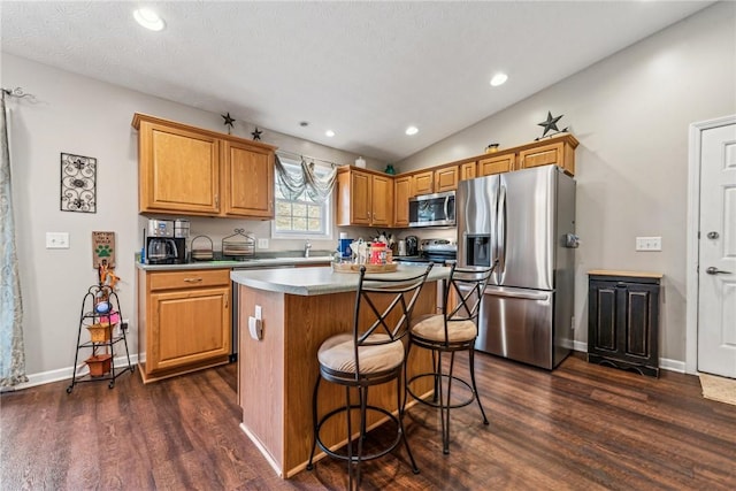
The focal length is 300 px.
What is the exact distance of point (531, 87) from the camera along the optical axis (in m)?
3.49

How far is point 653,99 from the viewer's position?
114 inches

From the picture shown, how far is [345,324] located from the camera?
169 cm

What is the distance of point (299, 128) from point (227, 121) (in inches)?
34.2

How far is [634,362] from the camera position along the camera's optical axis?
2705mm

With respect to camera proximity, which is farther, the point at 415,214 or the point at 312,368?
the point at 415,214

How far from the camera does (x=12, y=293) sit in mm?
2227

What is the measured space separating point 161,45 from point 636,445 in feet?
13.5

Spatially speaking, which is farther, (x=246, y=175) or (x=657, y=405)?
(x=246, y=175)

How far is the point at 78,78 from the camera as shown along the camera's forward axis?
8.45ft

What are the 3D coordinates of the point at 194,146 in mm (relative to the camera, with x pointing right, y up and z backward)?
(-1628, 930, -2852)

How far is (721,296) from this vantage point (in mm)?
2594

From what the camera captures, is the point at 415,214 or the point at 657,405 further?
the point at 415,214

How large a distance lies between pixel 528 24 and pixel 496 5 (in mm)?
432

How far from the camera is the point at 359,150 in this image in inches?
185

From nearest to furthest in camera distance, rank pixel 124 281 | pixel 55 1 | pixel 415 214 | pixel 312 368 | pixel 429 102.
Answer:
pixel 312 368, pixel 55 1, pixel 124 281, pixel 429 102, pixel 415 214

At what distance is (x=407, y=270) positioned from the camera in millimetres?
2057

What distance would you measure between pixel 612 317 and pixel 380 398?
7.85ft

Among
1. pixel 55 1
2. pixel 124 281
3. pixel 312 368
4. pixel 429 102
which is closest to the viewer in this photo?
pixel 312 368

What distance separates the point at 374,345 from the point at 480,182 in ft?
8.29

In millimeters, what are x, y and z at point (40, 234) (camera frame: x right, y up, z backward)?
(-2620, 92, -2428)

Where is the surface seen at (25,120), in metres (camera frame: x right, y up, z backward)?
(-2.68, 0.98, -2.38)

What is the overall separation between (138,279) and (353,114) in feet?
9.35
